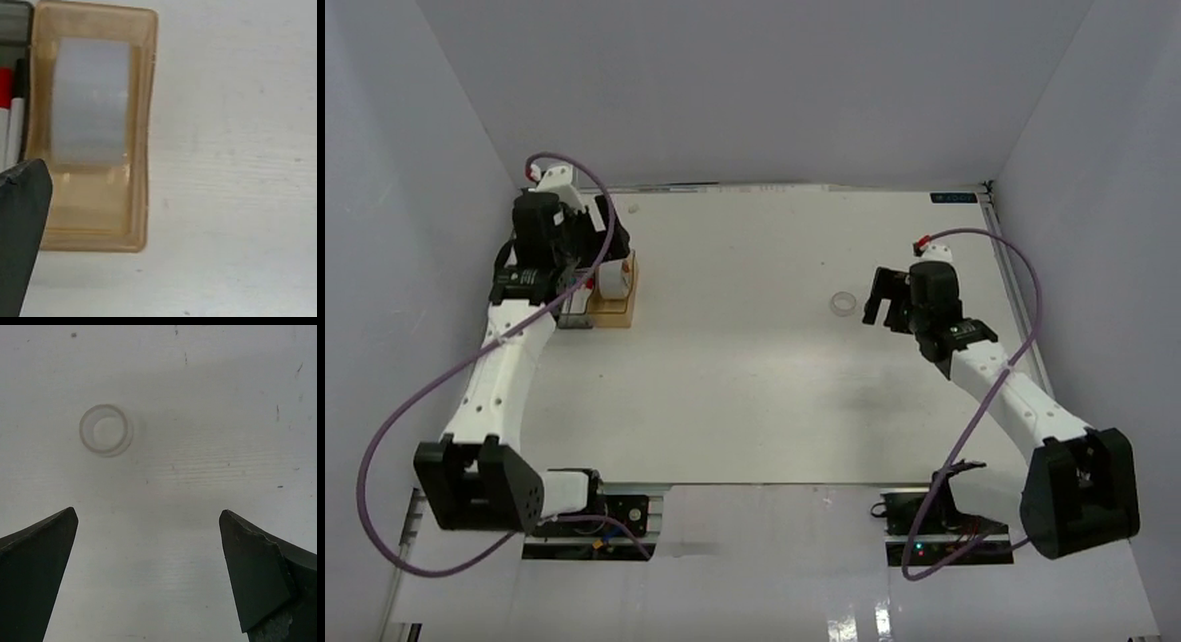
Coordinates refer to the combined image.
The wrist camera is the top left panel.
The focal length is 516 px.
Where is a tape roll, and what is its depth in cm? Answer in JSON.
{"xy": [88, 105], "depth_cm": 30.6}
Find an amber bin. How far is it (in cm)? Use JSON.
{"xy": [140, 152], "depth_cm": 38.5}
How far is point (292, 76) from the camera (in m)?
0.430
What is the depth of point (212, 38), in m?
0.423
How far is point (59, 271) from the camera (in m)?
0.368
